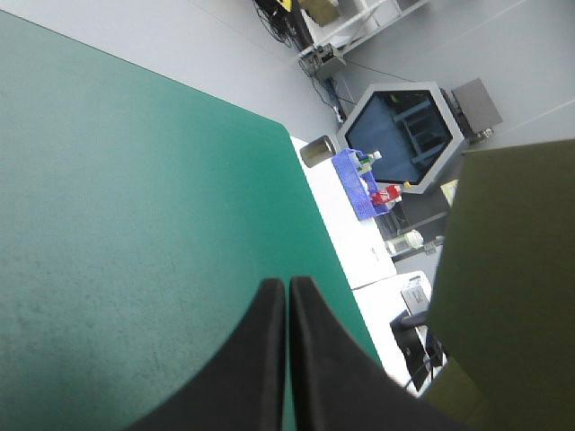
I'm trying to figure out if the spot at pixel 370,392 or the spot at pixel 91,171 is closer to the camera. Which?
spot at pixel 370,392

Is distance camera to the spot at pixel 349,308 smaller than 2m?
Yes

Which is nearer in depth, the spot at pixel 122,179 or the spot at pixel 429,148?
spot at pixel 122,179

